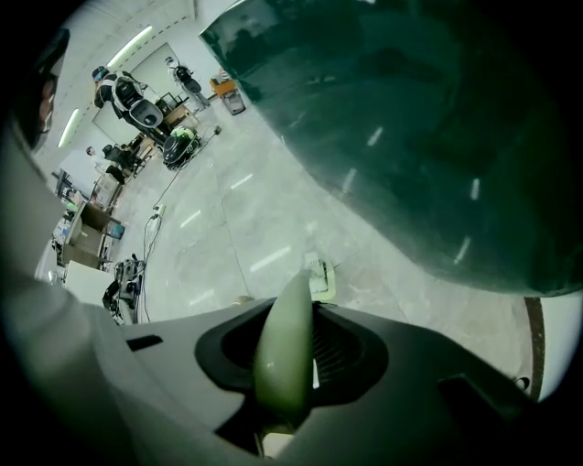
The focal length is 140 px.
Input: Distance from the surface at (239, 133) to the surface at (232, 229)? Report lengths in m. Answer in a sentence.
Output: The actual distance between the surface at (232, 229) and the surface at (239, 133) is close to 0.898 m.
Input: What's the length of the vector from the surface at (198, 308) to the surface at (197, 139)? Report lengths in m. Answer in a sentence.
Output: The straight-line distance between the surface at (198, 308) and the surface at (197, 139) is 1.455 m.
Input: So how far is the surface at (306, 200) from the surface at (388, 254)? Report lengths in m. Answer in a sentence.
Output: The distance of the surface at (306, 200) from the surface at (388, 254) is about 0.343 m.
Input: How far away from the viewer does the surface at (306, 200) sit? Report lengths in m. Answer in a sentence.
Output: Along the camera's viewing axis, the surface at (306, 200) is 0.520 m out.
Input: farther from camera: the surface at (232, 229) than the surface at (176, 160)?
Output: No.
